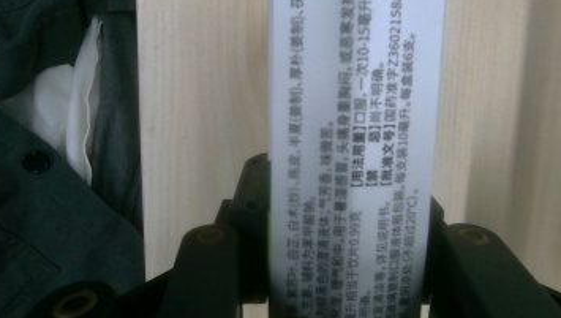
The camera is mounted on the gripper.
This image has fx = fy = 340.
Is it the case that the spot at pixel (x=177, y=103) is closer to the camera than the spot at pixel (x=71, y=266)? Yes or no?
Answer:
yes
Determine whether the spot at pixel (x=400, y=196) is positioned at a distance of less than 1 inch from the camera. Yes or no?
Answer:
no
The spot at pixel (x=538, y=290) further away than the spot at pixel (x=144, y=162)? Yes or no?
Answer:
no
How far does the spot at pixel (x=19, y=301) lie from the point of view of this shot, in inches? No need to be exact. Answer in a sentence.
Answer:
That's 10 inches.
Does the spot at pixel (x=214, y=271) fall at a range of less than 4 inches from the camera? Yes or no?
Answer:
yes
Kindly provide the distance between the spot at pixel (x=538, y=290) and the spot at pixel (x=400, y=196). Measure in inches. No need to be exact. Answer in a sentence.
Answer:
I get 1 inch.
